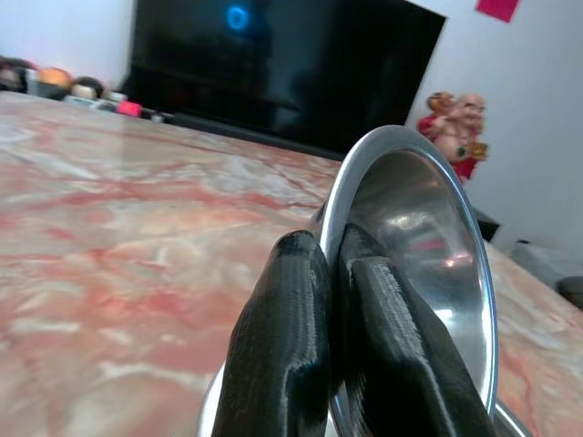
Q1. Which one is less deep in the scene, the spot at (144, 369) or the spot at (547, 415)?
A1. spot at (144, 369)

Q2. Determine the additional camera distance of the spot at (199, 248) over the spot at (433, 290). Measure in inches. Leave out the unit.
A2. 7.5

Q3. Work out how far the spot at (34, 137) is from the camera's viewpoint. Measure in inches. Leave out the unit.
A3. 20.4

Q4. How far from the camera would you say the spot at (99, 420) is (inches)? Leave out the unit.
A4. 7.4

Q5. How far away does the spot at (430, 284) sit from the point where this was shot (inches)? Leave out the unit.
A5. 6.8

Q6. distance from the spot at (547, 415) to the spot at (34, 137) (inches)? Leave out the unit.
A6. 26.3

